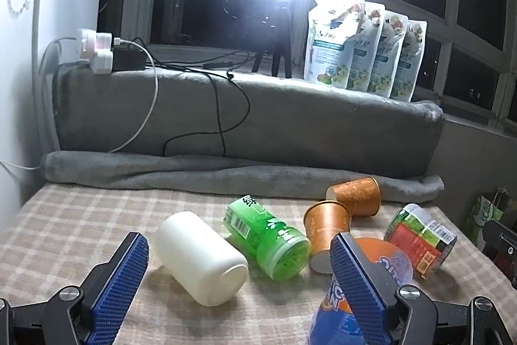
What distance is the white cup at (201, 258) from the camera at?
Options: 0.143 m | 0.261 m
0.261 m
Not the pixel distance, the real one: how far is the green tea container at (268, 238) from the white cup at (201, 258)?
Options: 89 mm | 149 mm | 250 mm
89 mm
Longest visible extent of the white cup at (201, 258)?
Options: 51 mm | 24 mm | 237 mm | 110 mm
110 mm
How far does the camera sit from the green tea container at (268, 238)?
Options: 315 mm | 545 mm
315 mm
